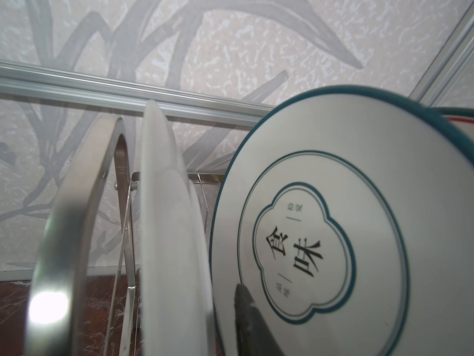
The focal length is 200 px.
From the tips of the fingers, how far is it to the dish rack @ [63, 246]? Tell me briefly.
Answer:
Distance from the claw tips to the dish rack @ [63, 246] is estimated at 0.062m.
